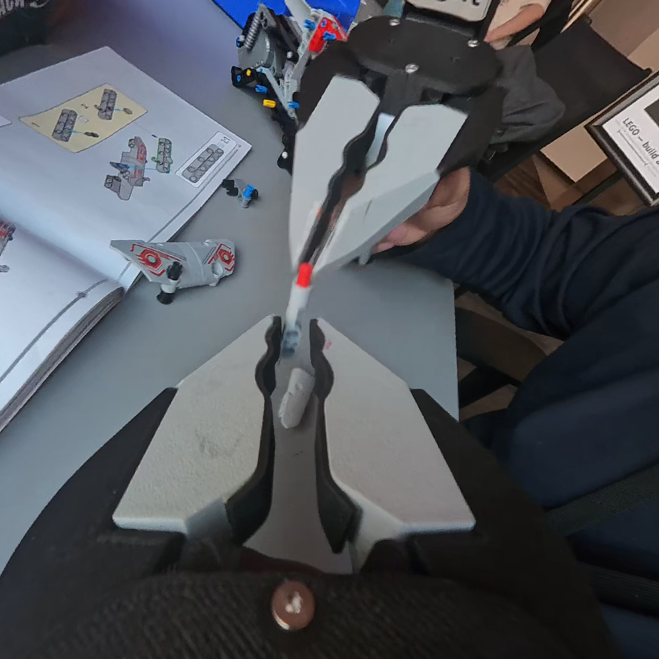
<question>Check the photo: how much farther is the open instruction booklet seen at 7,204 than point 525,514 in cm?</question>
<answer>roughly 9.4 centimetres</answer>
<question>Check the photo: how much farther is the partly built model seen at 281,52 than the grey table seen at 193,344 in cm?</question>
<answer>roughly 15.2 centimetres</answer>
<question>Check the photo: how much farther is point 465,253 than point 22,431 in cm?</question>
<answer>roughly 23.9 centimetres</answer>
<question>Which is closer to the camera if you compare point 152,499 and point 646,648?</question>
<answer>point 152,499</answer>
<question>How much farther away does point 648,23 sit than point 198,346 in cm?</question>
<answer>roughly 422.2 centimetres</answer>
